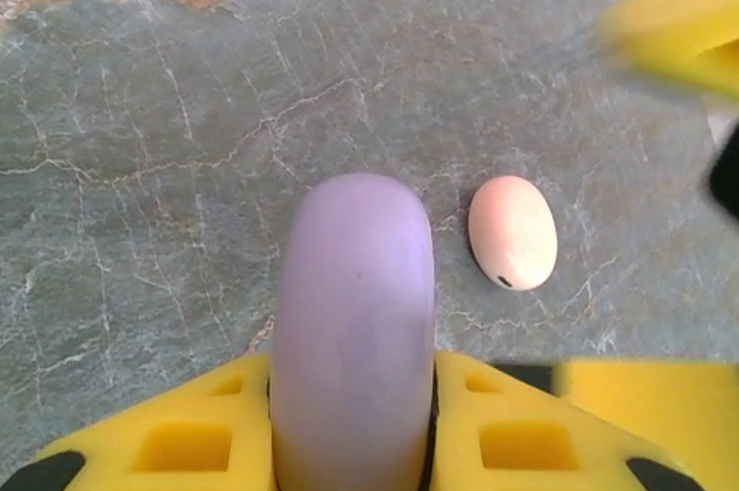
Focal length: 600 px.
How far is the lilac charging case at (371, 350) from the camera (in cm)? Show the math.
True size ≈ 1.9 cm
Endpoints: (272, 346), (433, 353)
Size in pixels = √((433 − 272)² + (353 − 346)²) = 161 px
Depth = focal length × true size ÷ size in pixels = 600 × 1.9 ÷ 161 = 7.1 cm
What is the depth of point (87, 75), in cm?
15.5
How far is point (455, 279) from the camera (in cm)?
24.0
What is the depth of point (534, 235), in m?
0.252
